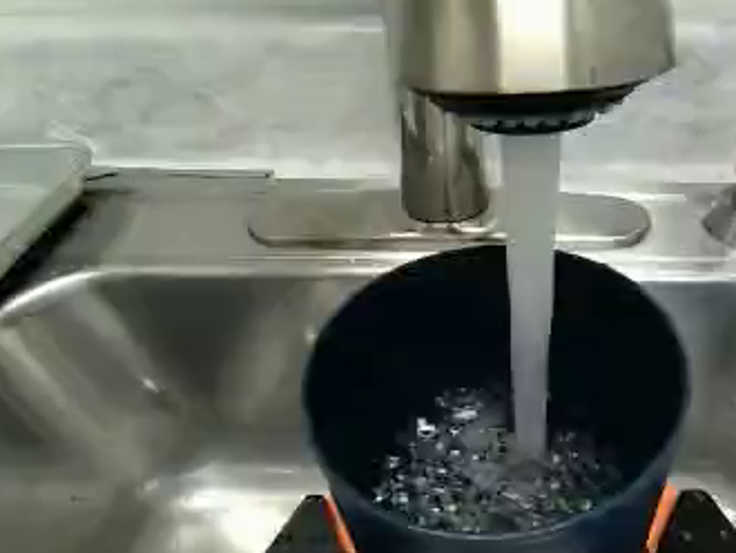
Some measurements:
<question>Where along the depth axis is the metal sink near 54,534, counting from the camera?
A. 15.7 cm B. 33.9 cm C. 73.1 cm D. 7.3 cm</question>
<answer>B</answer>
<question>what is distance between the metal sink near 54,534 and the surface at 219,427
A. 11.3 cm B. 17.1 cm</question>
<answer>A</answer>
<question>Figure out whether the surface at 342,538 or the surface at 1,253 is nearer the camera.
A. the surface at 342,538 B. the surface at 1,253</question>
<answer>A</answer>
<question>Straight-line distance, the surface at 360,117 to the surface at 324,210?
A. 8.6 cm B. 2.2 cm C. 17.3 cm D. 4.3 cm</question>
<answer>A</answer>
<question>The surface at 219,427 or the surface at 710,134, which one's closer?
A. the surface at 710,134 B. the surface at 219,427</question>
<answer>A</answer>
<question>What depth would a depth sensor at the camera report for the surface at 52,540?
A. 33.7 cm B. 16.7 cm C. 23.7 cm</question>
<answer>A</answer>
